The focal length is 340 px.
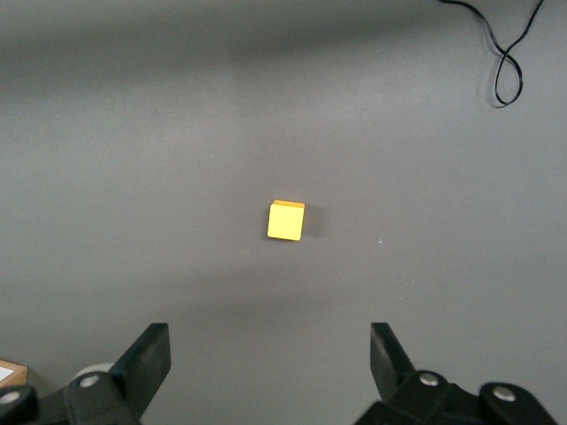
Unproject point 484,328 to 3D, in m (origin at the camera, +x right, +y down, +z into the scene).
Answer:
(0.335, 0.195, 0.574)

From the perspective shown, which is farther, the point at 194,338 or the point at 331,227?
the point at 194,338

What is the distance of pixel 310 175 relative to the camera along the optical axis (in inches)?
21.90

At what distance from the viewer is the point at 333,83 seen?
53.1cm

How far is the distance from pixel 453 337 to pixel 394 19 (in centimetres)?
52.3

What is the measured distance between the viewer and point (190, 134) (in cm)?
56.1

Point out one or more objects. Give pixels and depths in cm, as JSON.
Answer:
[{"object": "block", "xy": [287, 220], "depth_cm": 51.8}]

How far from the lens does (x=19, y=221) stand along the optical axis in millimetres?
608

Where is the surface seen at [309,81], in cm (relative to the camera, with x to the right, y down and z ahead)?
(3.7, -20.6, 53.4)

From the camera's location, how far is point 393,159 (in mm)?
542

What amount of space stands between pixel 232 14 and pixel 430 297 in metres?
0.556

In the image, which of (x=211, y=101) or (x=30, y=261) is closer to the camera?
(x=211, y=101)

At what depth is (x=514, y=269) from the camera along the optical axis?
1.820 ft

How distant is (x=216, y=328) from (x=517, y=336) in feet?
1.692

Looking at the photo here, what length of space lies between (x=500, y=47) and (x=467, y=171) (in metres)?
0.187

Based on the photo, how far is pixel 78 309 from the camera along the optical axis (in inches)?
24.64

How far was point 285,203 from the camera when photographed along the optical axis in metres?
0.549

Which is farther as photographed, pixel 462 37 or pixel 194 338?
pixel 194 338
